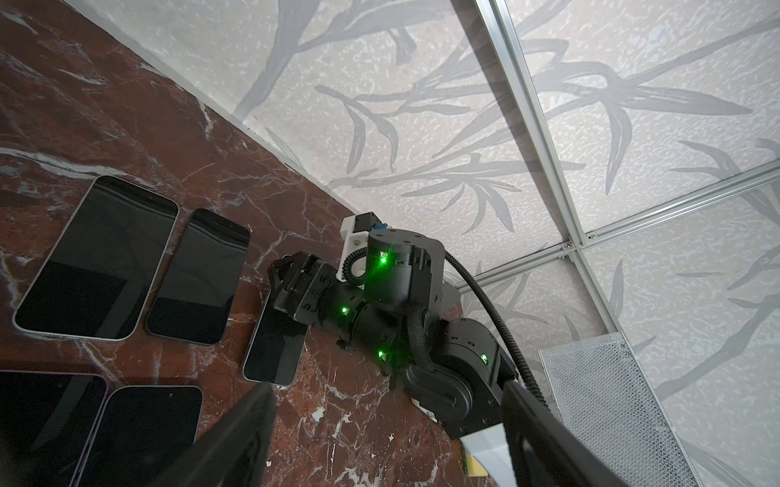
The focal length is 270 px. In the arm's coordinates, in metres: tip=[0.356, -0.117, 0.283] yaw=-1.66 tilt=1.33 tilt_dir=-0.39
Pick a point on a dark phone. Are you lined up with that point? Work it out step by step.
Dark phone: at (147, 427)
Going straight down, the gripper lands at: (130, 460)
Gap right in the picture ≈ 0.001 m
Gap up in the picture ≈ 0.021 m
Picture right, in the arm's axes = (cos(yaw), sin(yaw)) = (cos(-1.66), sin(-1.66)) = (-0.089, -0.996)
Picture up, in the arm's axes = (-sin(yaw), cos(yaw)) = (0.996, -0.089)
Move = gap right × picture right + gap up × picture up = 0.001 × (-0.089, -0.996) + 0.021 × (0.996, -0.089) = (0.021, -0.003) m
Target = tip + move = (0.356, -0.117) + (0.021, -0.003) = (0.377, -0.120) m
Distance to move = √(0.021² + (-0.003)²) = 0.021 m
Lined up (within 0.02 m)? 0.021 ≥ 0.02, so no
